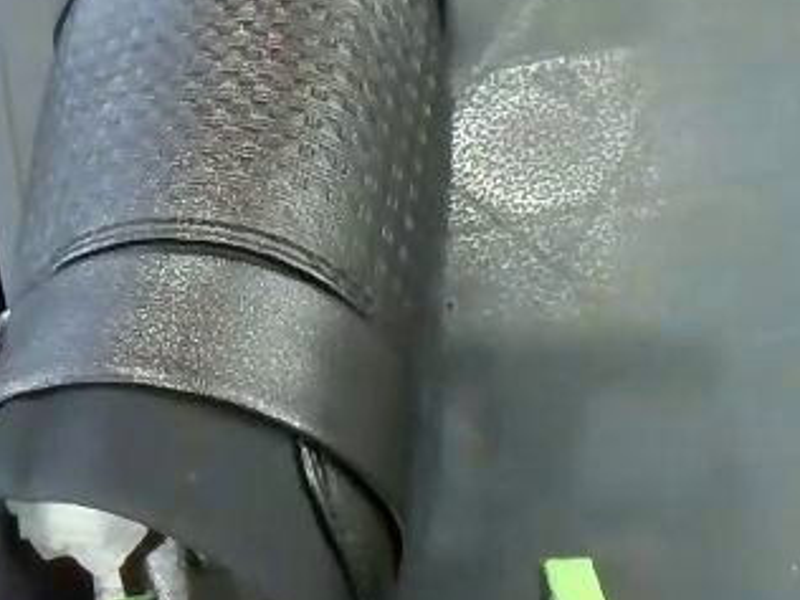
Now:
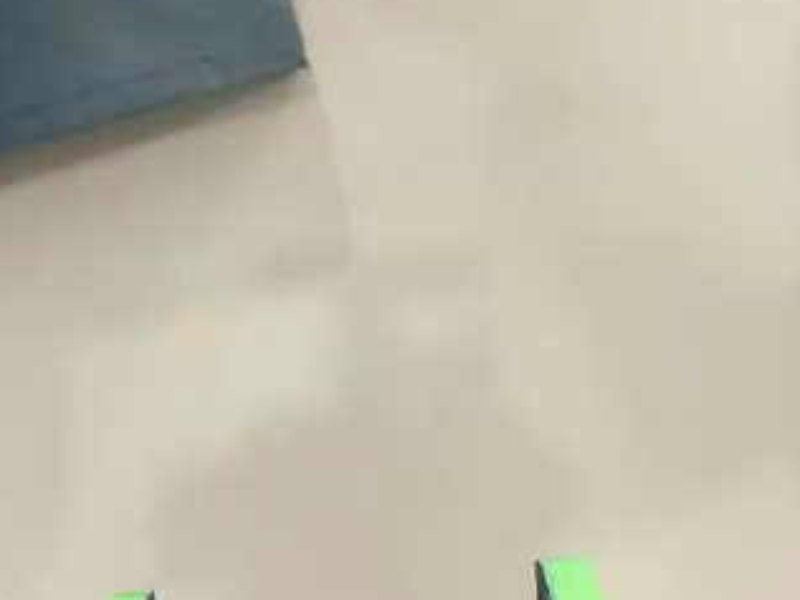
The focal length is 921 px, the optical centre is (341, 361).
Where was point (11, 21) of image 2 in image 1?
out of view
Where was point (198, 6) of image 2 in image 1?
out of view
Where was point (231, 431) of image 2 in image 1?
out of view
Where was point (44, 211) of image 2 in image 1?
out of view
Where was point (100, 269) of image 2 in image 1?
out of view
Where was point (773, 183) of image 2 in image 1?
out of view
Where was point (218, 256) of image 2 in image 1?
out of view
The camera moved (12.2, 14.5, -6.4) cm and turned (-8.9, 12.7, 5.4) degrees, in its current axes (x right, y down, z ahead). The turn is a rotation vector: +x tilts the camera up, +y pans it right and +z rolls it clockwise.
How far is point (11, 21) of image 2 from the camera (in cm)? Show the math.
Same point in image 1: out of view, so can't triangulate
Estimated depth: about 28.2 cm
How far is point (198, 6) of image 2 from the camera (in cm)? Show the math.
Same point in image 1: out of view, so can't triangulate
Estimated depth: about 28.5 cm
